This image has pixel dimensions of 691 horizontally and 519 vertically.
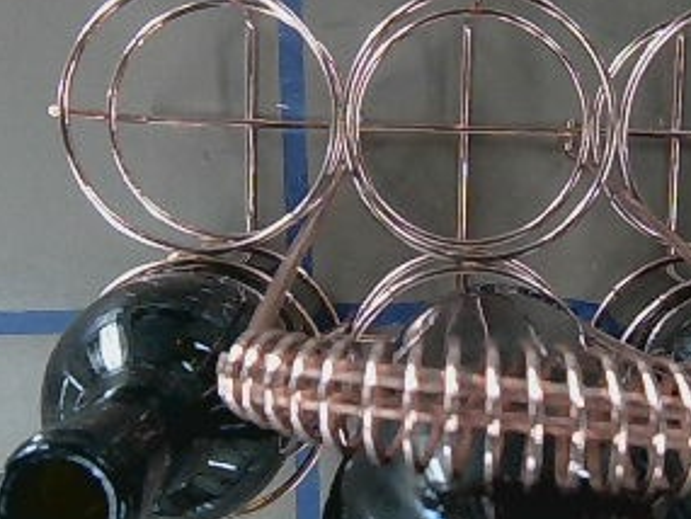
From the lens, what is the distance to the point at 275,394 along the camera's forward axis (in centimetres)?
15.4

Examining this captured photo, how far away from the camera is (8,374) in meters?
0.49

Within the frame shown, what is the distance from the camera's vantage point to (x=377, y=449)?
0.15 m

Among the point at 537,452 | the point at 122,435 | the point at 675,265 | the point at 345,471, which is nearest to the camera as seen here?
the point at 537,452

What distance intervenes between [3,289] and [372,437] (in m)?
0.37

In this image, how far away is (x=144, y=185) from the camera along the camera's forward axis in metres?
0.47

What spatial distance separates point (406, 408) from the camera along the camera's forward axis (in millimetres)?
147

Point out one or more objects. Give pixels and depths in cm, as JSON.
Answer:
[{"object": "wine basket", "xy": [466, 127], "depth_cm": 45.8}, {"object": "handle", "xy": [551, 406], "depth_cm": 14.8}]

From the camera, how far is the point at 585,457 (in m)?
0.15

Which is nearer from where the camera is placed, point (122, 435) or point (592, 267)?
point (122, 435)

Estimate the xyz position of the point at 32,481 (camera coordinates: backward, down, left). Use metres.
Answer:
(-0.225, 0.043, 0.060)

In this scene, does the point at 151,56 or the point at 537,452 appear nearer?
the point at 537,452

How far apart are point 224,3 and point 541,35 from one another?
0.12 m

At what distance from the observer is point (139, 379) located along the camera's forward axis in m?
0.28

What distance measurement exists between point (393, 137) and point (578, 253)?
9.1 centimetres

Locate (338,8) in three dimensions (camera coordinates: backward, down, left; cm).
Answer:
(-46.0, -10.2, 0.3)

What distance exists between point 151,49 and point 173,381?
8.59 inches

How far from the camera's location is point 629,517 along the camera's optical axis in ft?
0.57
